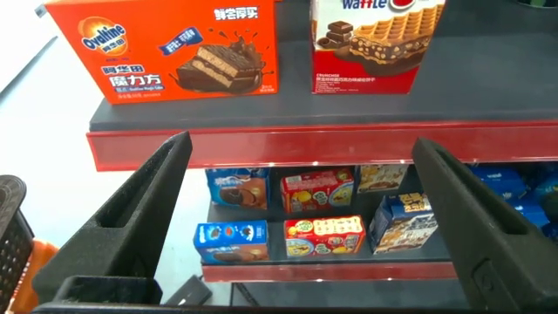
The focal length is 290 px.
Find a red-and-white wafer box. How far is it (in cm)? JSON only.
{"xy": [375, 44], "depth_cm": 23.2}
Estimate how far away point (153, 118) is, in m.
0.260
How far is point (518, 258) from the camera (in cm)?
7.1
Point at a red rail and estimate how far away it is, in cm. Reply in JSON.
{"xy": [523, 143], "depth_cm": 25.9}
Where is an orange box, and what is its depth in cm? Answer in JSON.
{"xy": [166, 48], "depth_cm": 23.2}
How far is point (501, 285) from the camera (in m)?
0.074
